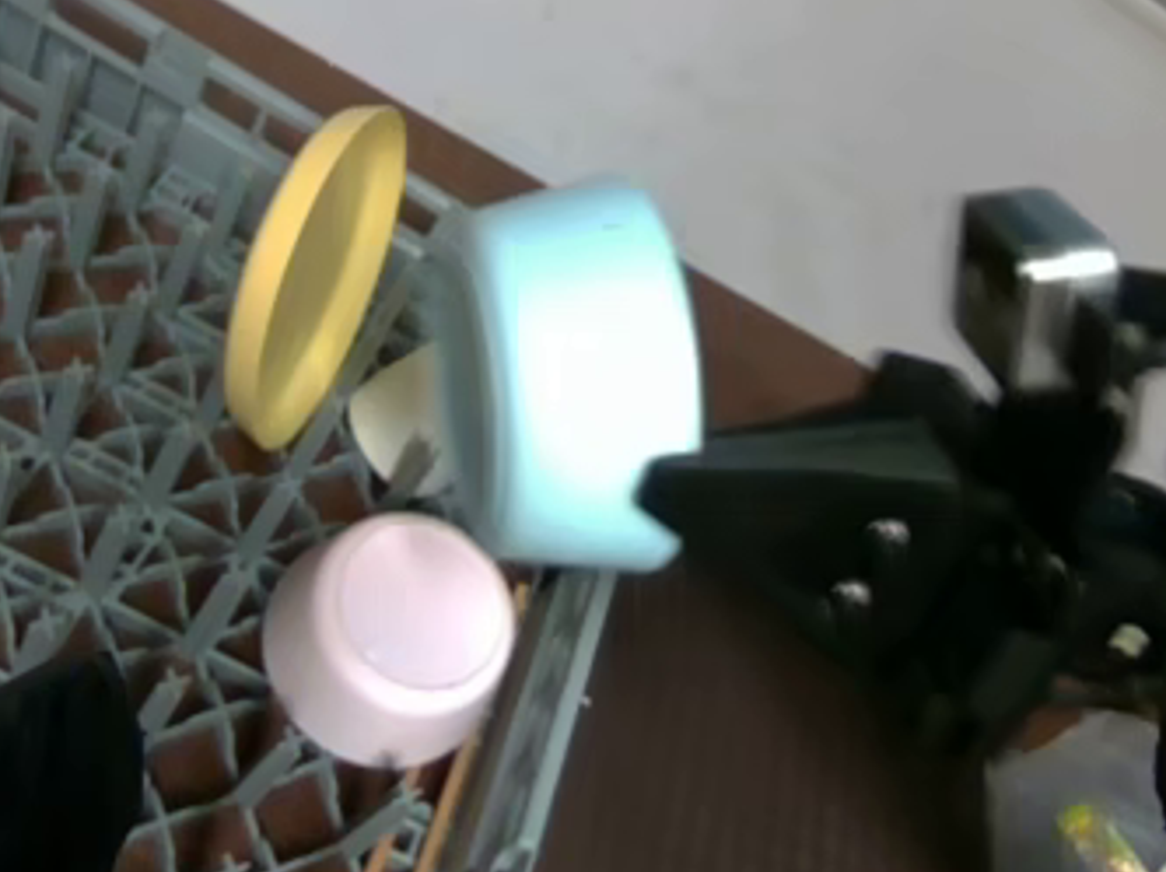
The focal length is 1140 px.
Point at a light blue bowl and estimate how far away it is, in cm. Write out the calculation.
Location: (565, 309)
Opposite edges: (553, 190), (587, 563)
Size in pixels = sqrt((587 - 553)^2 + (563 - 190)^2) = 375 px
Physical size: about 10.0 cm
Distance = focal length * physical size / size in pixels = 1140 * 10.0 / 375 = 30.4 cm
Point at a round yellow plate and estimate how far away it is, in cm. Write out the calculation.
Location: (330, 215)
Opposite edges: (250, 435), (373, 107)
Size in pixels = sqrt((373 - 250)^2 + (435 - 107)^2) = 350 px
Physical size: about 16.7 cm
Distance = focal length * physical size / size in pixels = 1140 * 16.7 / 350 = 54.4 cm
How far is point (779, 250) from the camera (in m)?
0.892
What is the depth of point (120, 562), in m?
0.549
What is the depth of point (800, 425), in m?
0.303
